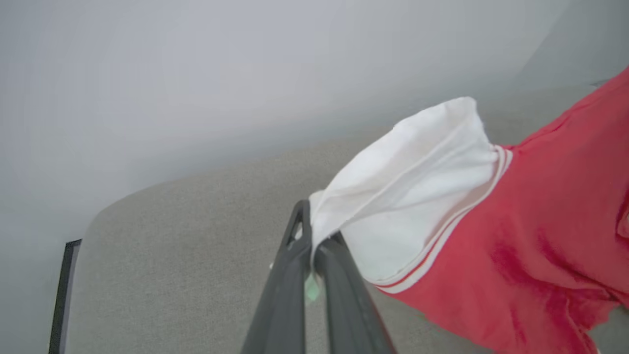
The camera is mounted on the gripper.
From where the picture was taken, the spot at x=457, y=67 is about 496 millimetres away.
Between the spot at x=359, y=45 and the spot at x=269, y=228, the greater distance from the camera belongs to the spot at x=359, y=45.
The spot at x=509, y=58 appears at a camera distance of 511 millimetres.
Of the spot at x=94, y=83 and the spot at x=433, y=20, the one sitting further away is the spot at x=433, y=20.
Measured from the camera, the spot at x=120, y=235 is 356 millimetres away.
